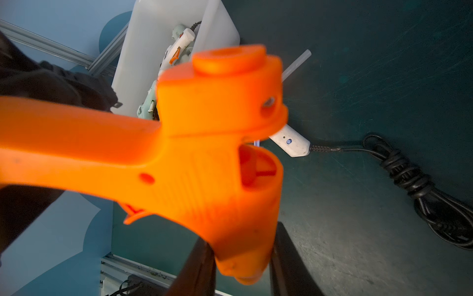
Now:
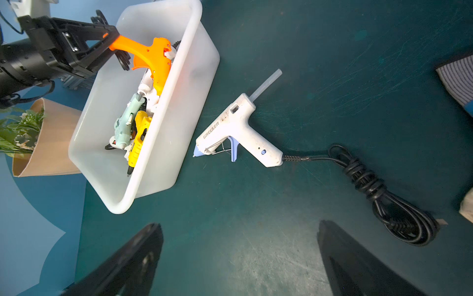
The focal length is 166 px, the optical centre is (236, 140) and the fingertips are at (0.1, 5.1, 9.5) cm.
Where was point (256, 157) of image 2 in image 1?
[280, 146]
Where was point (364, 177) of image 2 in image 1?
[407, 172]
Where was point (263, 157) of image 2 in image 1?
[288, 146]
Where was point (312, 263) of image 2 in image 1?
[339, 255]
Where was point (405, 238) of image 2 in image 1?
[453, 241]
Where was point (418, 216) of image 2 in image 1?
[472, 218]
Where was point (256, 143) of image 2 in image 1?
[281, 132]
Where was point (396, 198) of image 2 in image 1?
[447, 197]
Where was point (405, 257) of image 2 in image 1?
[451, 260]
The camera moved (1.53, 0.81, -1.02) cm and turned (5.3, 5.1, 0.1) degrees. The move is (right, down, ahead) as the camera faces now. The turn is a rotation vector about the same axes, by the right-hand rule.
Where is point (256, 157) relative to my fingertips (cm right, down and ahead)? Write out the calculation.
Match in image 1: (280, 146)
Lens distortion: small
Without the rotation = (280, 146) rotated by (-5.3, -5.1, -0.1) degrees = (265, 161)
Parallax in x = 265 - 256 = 9 px, too small to triangulate
Estimated depth ≈ 29.3 cm
Right of the camera ≈ 3.6 cm
Down from the camera ≈ 2.8 cm
From the fingertips = (right, down, depth) - fingertips = (3.6, 2.8, 29.3) - (0.1, 5.1, 9.5) = (3.5, -2.3, 19.8) cm
Would closing now pinch that exact spot? no
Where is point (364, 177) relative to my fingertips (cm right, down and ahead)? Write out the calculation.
Match in image 1: (407, 172)
Lens distortion: small
Without the rotation = (407, 172) rotated by (-5.3, -5.1, -0.1) degrees = (382, 185)
Parallax in x = 382 - 364 = 18 px
Pixels from centre = 382 - 236 = 146 px
Depth = (focal length * move right - pixels from centre * move ahead) / parallax = (166 * 1.53 - 146 * (-1.02)) / 18 = (253.98 - (-148.92)) / 18 = 402.9 / 18 = 22.4 cm
Right of the camera ≈ 17.3 cm
Down from the camera ≈ 4.7 cm
From the fingertips = (right, down, depth) - fingertips = (17.3, 4.7, 22.4) - (0.1, 5.1, 9.5) = (17.2, -0.4, 12.9) cm
Would closing now pinch that exact spot? no
